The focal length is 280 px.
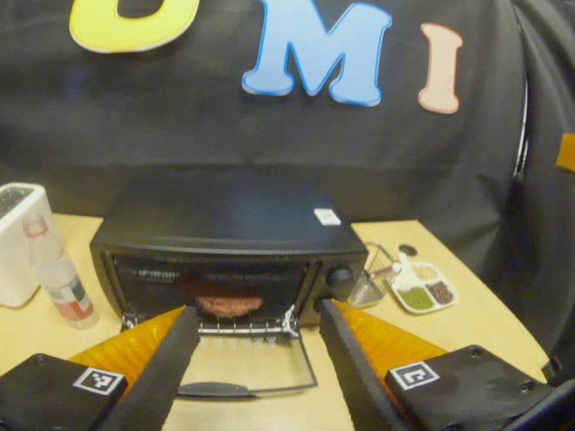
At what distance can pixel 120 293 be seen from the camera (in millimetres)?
326

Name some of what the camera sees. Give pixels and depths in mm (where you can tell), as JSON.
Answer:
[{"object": "clear wire-framed container", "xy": [371, 282]}, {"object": "round reddish-brown patty", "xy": [226, 302], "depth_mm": 360}, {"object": "red label", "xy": [70, 292], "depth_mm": 279}, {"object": "black electric oven", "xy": [226, 234], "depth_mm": 331}]

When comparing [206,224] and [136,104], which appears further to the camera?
[136,104]

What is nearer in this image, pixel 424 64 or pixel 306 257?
pixel 306 257

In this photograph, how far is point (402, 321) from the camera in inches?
17.51

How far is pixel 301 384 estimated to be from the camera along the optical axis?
324 millimetres

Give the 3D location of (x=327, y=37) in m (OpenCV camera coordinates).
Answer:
(0.106, -0.446, 0.504)

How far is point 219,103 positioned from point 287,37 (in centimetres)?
23.0

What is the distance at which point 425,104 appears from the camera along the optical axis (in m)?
0.663

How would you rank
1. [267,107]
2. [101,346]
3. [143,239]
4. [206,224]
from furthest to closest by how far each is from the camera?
[267,107] → [206,224] → [143,239] → [101,346]

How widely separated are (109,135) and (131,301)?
408 mm

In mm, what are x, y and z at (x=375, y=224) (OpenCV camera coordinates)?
(254, 33, 781)

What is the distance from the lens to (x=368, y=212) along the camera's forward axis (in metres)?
0.803

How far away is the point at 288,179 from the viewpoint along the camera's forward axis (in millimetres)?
526

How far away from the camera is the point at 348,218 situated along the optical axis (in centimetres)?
80.0

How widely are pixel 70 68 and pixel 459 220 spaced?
117.8 cm

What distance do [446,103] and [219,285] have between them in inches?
32.09

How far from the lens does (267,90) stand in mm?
550
